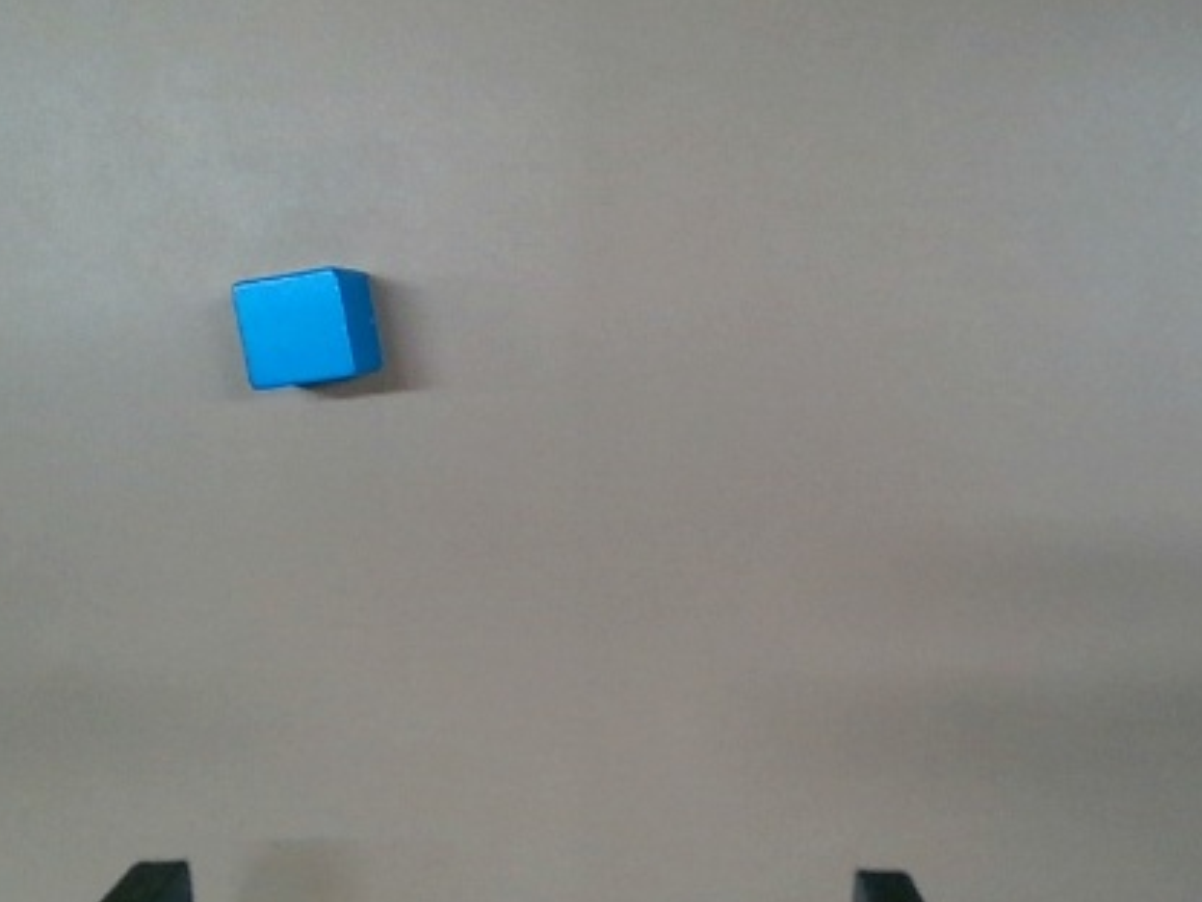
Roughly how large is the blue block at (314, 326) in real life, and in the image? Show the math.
True size ≈ 6.1 cm
Endpoints: (240, 339), (374, 317)
Apparent size = √((374 - 240)² + (339 - 317)²) = 136 px
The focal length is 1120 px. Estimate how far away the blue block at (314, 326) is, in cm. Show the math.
Distance = focal length · true size / apparent size = 1120 · 6.1 / 136 = 50.2 cm
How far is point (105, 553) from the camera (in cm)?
57.4
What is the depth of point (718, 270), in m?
0.53
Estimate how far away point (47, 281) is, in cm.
55.2
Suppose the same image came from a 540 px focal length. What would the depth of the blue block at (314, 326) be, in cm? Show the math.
Distance = focal length · true size / apparent size = 540 · 6.1 / 136 = 24.2 cm
